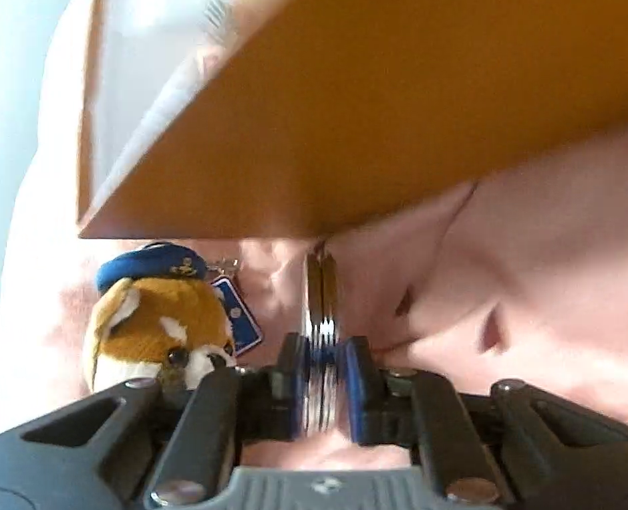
- From where this photo was taken, how far away is the point at column 132, row 411? A rough figure will do.
- 8 centimeters
- Tell me how far into the scene the point at column 468, row 452 sits, measured from the camera. A rough figure will do.
- 7 centimeters
- Camera-to-point at column 503, row 332 range? A rough figure will do.
- 16 centimeters
- distance the point at column 468, row 452 and the point at column 503, row 332
A rough figure will do.
- 10 centimeters
- Of the point at column 624, row 339 and the point at column 361, row 480, which one is farther from the camera?
- the point at column 624, row 339
- Is distance camera to the point at column 526, row 356 smaller than 30 centimeters?
- yes
- From the point at column 624, row 339, how far is the point at column 132, row 411? A rough figure will do.
- 12 centimeters
